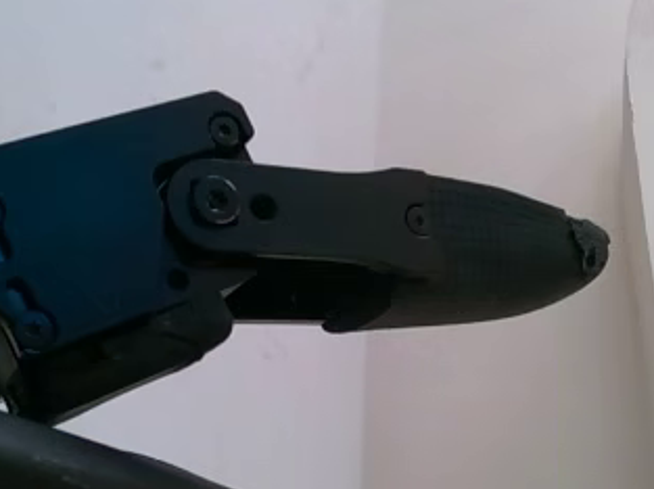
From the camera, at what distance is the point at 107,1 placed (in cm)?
35.3

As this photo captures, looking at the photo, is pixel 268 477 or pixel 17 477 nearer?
pixel 17 477

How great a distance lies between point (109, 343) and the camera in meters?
0.086

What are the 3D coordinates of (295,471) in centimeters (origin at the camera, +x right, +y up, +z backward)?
(-2.1, -14.7, -52.3)

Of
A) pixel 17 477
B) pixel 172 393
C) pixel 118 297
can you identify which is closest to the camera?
pixel 17 477

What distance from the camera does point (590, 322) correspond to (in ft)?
2.476

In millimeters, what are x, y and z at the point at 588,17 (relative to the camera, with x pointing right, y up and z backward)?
(285, 247, -949)

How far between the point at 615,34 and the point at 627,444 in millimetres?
467

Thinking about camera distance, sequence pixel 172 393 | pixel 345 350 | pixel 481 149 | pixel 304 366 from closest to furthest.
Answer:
pixel 172 393
pixel 304 366
pixel 345 350
pixel 481 149

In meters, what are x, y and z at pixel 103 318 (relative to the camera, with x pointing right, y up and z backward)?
(-0.023, -0.008, -0.084)

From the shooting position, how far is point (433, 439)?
0.716m

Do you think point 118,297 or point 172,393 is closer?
point 118,297

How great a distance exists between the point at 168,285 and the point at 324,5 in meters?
0.631

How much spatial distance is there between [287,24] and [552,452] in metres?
0.411

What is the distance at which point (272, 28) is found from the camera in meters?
0.560

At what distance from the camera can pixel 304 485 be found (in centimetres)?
53.3

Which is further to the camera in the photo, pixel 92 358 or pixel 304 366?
pixel 304 366

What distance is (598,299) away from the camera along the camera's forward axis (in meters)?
0.768

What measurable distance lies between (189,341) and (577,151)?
0.825 meters

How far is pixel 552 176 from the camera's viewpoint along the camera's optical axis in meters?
0.850

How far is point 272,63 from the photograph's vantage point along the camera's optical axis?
55.2 cm

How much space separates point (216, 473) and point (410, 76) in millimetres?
599

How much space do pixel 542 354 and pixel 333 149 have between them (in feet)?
0.880
